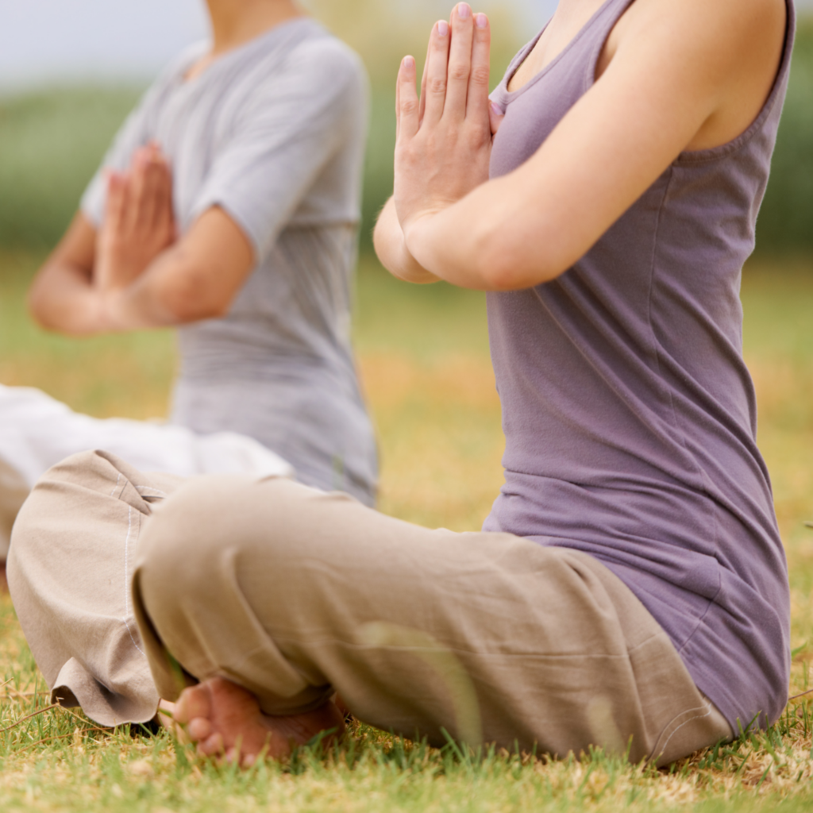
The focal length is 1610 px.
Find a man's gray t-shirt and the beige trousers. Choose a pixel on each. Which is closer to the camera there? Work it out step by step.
Man's gray t-shirt: pixel (294, 232), depth: about 202.3 cm
Beige trousers: pixel (341, 614), depth: about 117.3 cm
Comparison: 117.3 < 202.3
Answer: beige trousers
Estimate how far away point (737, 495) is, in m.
1.283
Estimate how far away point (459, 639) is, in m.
1.190
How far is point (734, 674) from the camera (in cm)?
127.3
